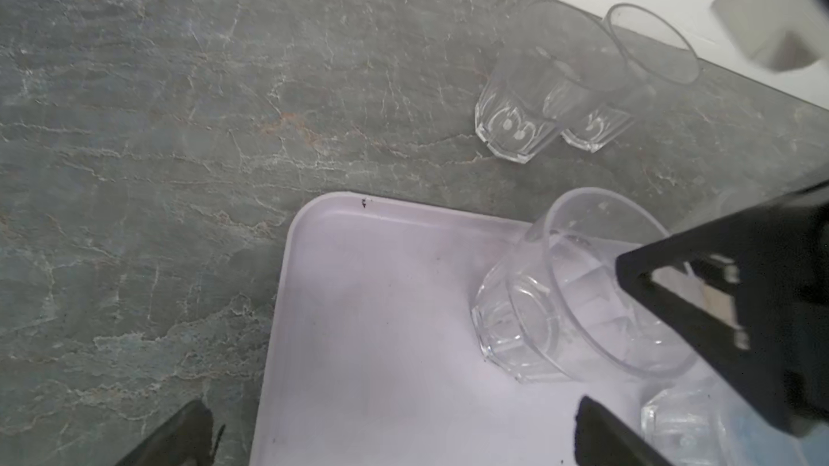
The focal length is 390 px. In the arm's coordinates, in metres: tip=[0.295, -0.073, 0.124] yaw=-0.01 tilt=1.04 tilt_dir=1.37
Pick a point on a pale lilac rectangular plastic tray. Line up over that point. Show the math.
Pale lilac rectangular plastic tray: at (404, 441)
Spot straight below the gripper: (320, 435)
Gap right in the image ~ 0.043 m
Gap up in the image ~ -0.003 m
Image right, in the arm's axes = (cos(yaw), sin(yaw)) = (cos(-0.01), sin(-0.01)) = (1.000, -0.010)
Image up, in the arm's axes = (-sin(yaw), cos(yaw)) = (0.010, 1.000)
Move = gap right * image right + gap up * image up = 0.043 * (1.000, -0.010) + (-0.003) * (0.010, 1.000) = (0.043, -0.003) m
New position = tip + move = (0.295, -0.073) + (0.043, -0.003) = (0.338, -0.076) m
Length of the move = sqrt(0.043**2 + (-0.003)**2) = 0.043 m
Already lined up (within 0.02 m)? 0.043 >= 0.02, so no
